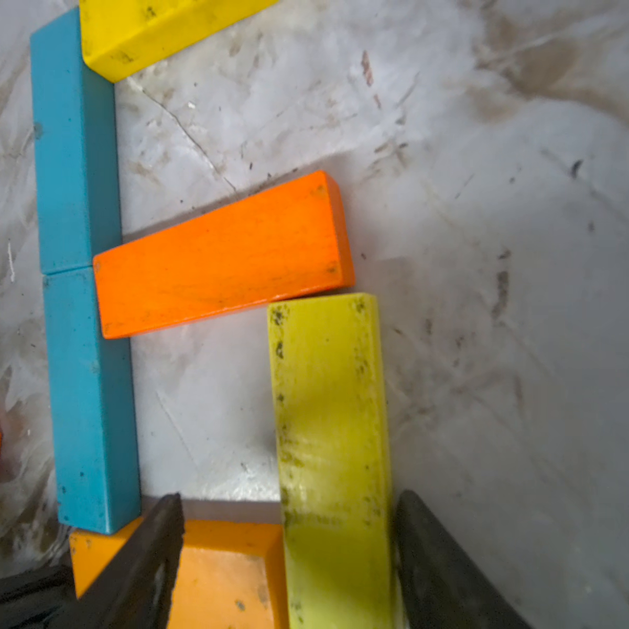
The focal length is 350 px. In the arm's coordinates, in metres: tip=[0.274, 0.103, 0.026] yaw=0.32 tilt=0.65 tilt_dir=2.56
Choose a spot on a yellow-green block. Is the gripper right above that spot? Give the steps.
Yellow-green block: pixel (326, 331)
Going straight down, the gripper lands at: (292, 513)
Error right in the image ≈ 0.011 m
Error up in the image ≈ 0.046 m
Image right, in the arm's axes = (cos(yaw), sin(yaw)) = (cos(0.32), sin(0.32)) = (0.949, 0.315)
Image up, in the arm's axes = (-sin(yaw), cos(yaw)) = (-0.315, 0.949)
Move = error right × image right + error up × image up = 0.011 × (0.949, 0.315) + 0.046 × (-0.315, 0.949) = (-0.004, 0.047) m
New position = tip + move = (0.274, 0.103) + (-0.004, 0.047) = (0.270, 0.150) m
Length of the move = √((-0.004)² + 0.047²) = 0.047 m
Lined up (within 0.02 m)? 0.047 ≥ 0.02, so no
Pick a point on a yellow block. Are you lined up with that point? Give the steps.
Yellow block: pixel (134, 33)
Going straight down, the gripper lands at: (292, 513)
Error right in the image ≈ -0.055 m
Error up in the image ≈ 0.137 m
Image right, in the arm's axes = (cos(yaw), sin(yaw)) = (cos(0.32), sin(0.32)) = (0.949, 0.315)
Image up, in the arm's axes = (-sin(yaw), cos(yaw)) = (-0.315, 0.949)
Move = error right × image right + error up × image up = -0.055 × (0.949, 0.315) + 0.137 × (-0.315, 0.949) = (-0.095, 0.113) m
New position = tip + move = (0.274, 0.103) + (-0.095, 0.113) = (0.179, 0.216) m
Length of the move = √((-0.095)² + 0.113²) = 0.148 m
Lined up (within 0.02 m)? 0.148 ≥ 0.02, so no
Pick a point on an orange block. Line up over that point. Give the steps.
Orange block: pixel (267, 250)
Going straight down, the gripper lands at: (292, 513)
Error right in the image ≈ -0.006 m
Error up in the image ≈ 0.066 m
Image right, in the arm's axes = (cos(yaw), sin(yaw)) = (cos(0.32), sin(0.32)) = (0.949, 0.315)
Image up, in the arm's axes = (-sin(yaw), cos(yaw)) = (-0.315, 0.949)
Move = error right × image right + error up × image up = -0.006 × (0.949, 0.315) + 0.066 × (-0.315, 0.949) = (-0.026, 0.061) m
New position = tip + move = (0.274, 0.103) + (-0.026, 0.061) = (0.248, 0.164) m
Length of the move = √((-0.026)² + 0.061²) = 0.066 m
Lined up to begin with (within 0.02 m)? 0.066 ≥ 0.02, so no
